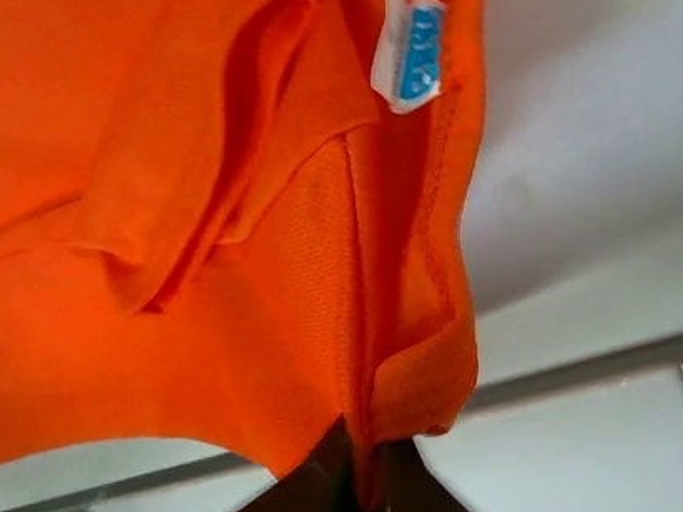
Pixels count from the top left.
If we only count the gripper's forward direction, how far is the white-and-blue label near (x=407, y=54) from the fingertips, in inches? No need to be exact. 3 inches
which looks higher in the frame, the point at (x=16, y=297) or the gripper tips the point at (x=16, y=297)
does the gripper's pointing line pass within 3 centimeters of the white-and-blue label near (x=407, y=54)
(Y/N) N
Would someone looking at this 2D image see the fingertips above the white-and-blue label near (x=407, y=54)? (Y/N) N
